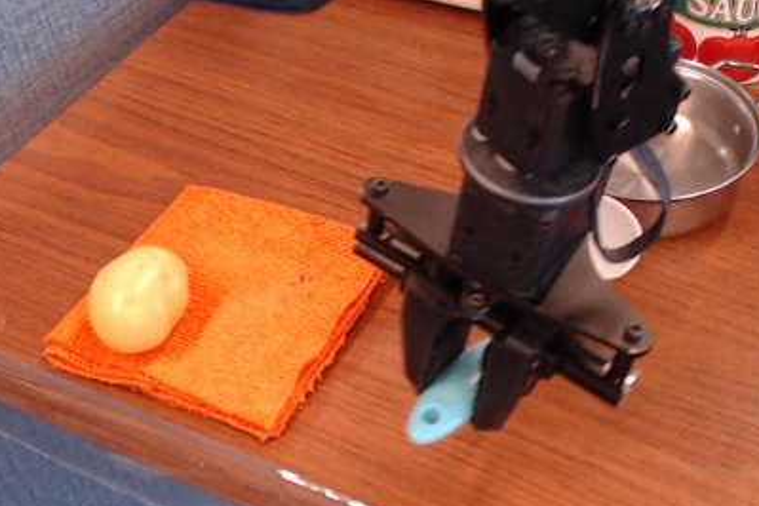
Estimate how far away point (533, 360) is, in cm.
35.0
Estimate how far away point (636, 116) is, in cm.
29.9
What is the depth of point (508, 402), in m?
0.368
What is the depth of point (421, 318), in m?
0.367
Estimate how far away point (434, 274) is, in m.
0.361
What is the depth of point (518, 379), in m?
0.358
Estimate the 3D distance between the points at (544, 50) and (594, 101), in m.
0.022
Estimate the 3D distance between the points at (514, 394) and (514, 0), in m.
0.160
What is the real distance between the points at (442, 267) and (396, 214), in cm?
2.2
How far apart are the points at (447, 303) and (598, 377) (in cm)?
5.3
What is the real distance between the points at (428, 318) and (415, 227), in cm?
3.1
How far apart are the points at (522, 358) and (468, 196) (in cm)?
5.5
